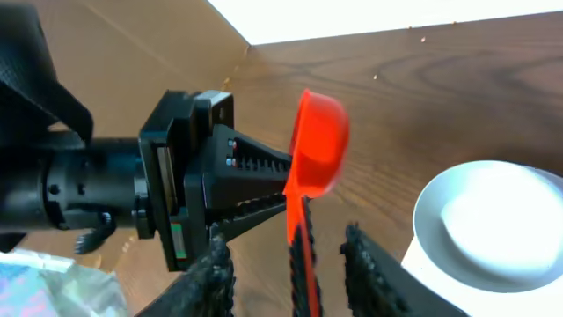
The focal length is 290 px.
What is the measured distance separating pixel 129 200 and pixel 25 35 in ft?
0.292

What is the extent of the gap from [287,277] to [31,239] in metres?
0.698

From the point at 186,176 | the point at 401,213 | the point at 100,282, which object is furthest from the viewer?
the point at 100,282

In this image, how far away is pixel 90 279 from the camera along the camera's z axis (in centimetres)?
82.4

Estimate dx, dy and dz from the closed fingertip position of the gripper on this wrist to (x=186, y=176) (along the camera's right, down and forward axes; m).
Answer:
(-0.047, -0.025, 0.051)

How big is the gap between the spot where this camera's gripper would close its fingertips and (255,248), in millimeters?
444

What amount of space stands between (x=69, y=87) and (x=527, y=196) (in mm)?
870

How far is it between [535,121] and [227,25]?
31.60 inches

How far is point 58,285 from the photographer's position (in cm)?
78.5

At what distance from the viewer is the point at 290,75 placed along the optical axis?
0.705 m

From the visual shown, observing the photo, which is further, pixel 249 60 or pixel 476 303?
pixel 249 60

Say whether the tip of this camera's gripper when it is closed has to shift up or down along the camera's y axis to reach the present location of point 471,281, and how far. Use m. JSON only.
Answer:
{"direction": "down", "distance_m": 0.074}

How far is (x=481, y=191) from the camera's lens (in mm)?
292

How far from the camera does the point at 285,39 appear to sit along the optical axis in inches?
31.34

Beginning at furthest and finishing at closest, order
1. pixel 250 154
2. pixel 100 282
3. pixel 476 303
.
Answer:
pixel 100 282 > pixel 476 303 > pixel 250 154

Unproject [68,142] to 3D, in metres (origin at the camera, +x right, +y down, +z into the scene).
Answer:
(-0.117, -0.008, 0.157)

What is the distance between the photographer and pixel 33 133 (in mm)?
150

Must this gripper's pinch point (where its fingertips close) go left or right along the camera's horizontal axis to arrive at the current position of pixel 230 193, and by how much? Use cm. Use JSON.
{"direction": "left", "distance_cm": 2.6}

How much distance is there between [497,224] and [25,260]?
993 millimetres

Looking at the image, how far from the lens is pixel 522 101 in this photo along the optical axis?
351mm

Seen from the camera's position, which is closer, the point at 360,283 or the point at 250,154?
the point at 360,283

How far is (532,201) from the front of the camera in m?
0.258

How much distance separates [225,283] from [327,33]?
2.233 ft

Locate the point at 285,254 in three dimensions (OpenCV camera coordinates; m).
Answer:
(0.011, 0.161, 0.470)

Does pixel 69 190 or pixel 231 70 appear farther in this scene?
pixel 231 70

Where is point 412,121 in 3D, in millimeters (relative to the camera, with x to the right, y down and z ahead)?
(204, -55, 436)

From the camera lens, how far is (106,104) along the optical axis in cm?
73.1
